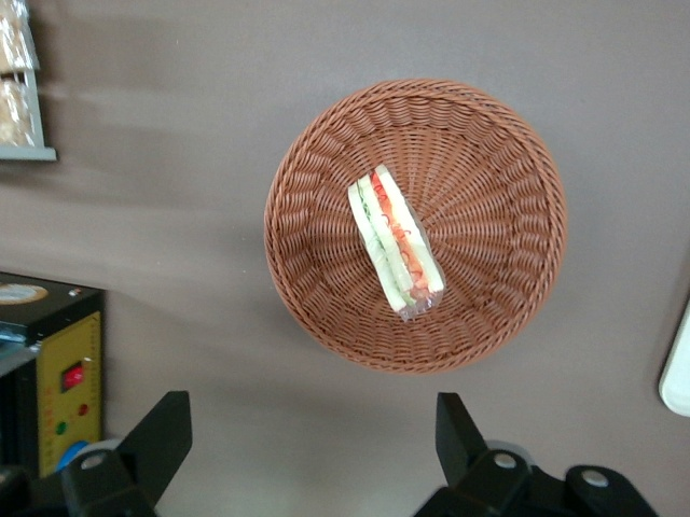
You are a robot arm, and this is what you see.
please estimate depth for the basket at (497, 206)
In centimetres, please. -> 44 centimetres.
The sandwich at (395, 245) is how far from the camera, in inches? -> 15 inches.
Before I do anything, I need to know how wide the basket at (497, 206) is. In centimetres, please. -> 29 centimetres.
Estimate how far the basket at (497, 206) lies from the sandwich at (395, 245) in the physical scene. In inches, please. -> 5 inches.
